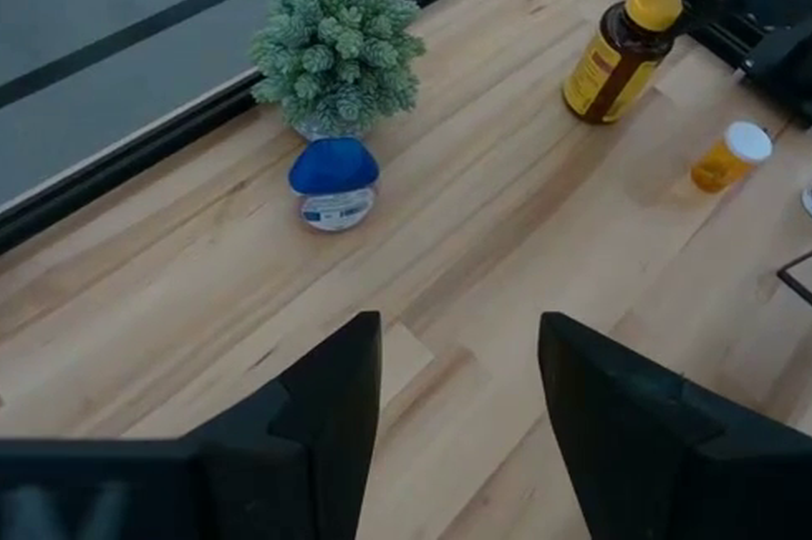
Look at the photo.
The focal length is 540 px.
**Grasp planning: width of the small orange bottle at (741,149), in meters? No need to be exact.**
0.04 m

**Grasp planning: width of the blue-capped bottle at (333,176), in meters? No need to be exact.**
0.06 m

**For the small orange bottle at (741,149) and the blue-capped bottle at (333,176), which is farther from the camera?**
The small orange bottle

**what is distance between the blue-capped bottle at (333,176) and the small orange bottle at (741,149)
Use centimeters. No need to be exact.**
39 cm

